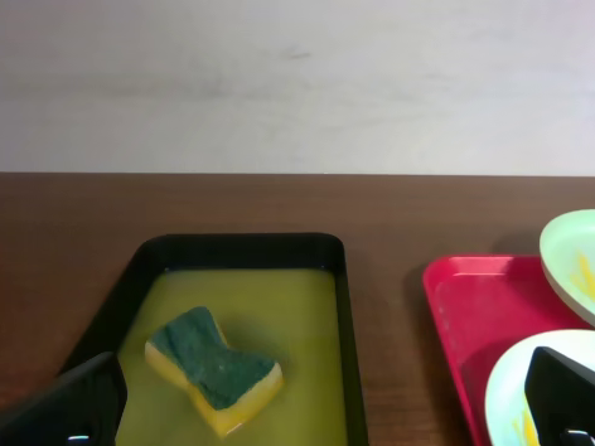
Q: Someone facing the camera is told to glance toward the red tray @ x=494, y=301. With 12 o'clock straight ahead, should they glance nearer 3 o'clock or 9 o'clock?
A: 9 o'clock
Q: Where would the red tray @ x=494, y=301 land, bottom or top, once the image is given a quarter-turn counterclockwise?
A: top
